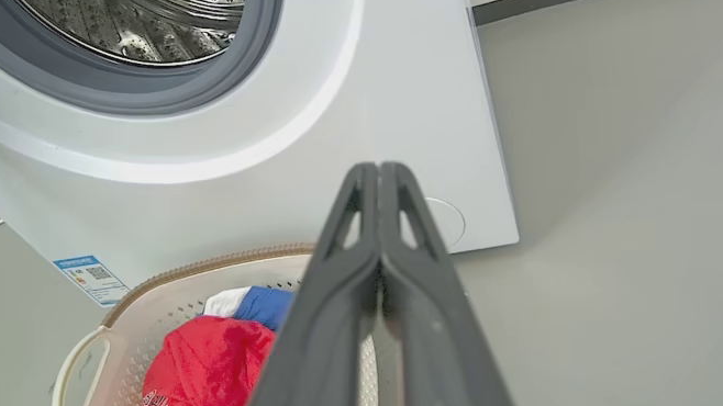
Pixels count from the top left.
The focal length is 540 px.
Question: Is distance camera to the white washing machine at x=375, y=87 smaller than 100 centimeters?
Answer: Yep

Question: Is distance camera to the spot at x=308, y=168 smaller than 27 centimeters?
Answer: Nope

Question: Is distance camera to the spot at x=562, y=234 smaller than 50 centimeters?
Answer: Nope

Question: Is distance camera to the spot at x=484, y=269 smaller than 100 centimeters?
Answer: Yep

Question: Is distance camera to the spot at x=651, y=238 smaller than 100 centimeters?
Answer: Yep

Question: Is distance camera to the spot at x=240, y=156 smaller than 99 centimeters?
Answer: Yep

